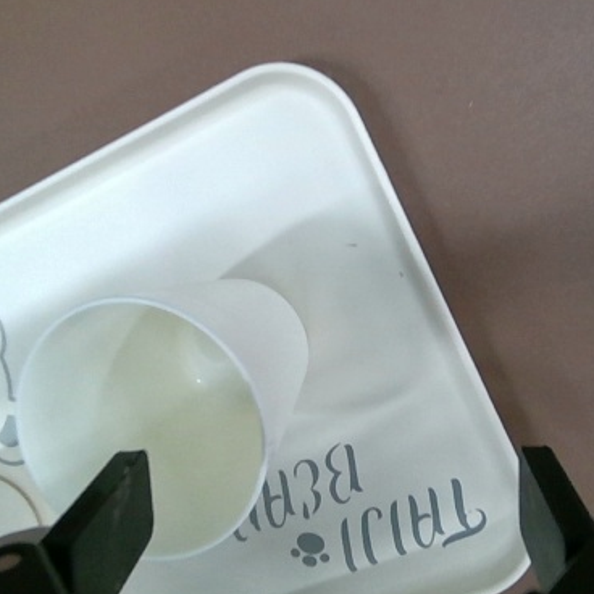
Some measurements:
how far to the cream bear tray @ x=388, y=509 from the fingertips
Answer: 11 cm
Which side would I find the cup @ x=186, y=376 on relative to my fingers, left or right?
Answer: left
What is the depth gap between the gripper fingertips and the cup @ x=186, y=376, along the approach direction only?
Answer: 9 cm
